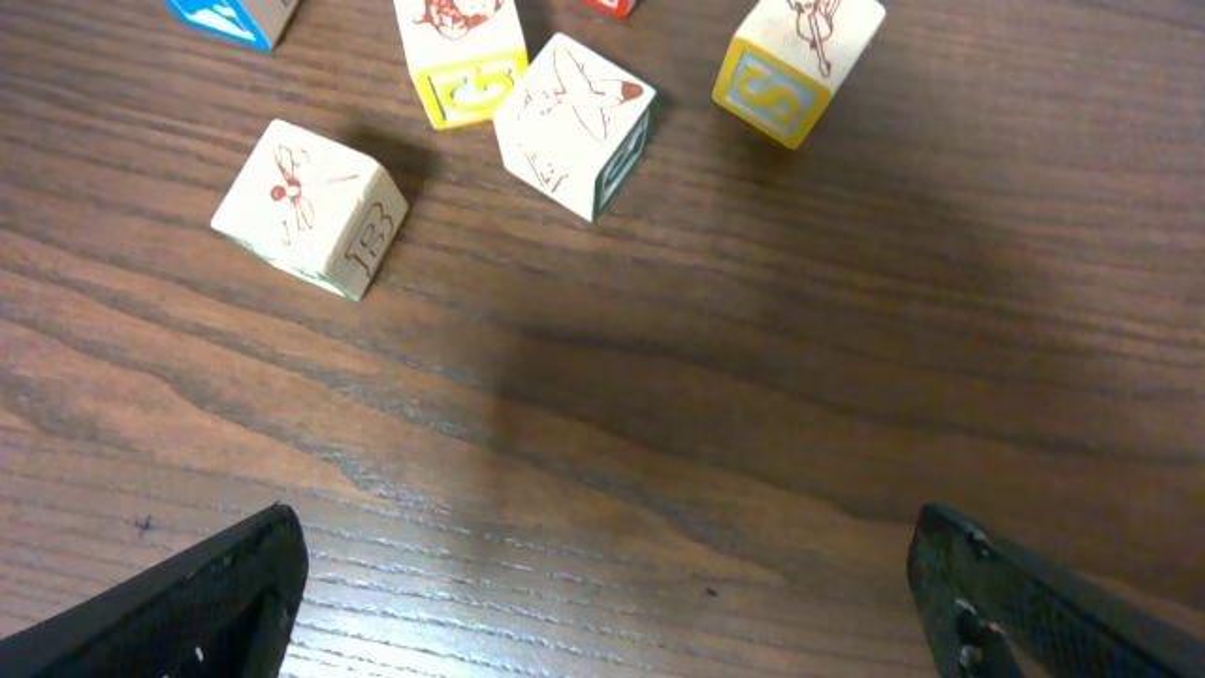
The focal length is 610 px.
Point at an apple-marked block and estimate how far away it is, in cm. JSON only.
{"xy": [571, 119], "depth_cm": 14.9}
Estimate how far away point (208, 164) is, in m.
0.175
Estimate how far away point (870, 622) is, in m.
0.155
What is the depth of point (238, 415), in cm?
16.1
